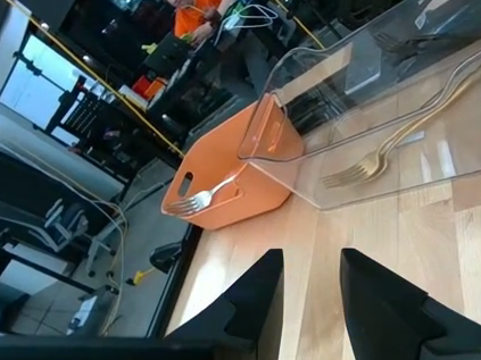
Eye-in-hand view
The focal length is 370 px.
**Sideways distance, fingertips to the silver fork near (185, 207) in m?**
left 0.141

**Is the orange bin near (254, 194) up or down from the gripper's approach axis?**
down

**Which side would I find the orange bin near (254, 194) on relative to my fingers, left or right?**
left

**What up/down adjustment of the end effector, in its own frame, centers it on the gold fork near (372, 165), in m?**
down 0.029

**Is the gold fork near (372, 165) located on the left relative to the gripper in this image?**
No

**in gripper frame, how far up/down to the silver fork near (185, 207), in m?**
down 0.136

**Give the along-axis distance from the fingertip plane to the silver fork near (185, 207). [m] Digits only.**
0.395

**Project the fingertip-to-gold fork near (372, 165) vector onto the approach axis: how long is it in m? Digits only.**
0.223

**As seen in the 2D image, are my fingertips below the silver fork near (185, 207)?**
Yes

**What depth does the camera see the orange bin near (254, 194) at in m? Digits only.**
0.434

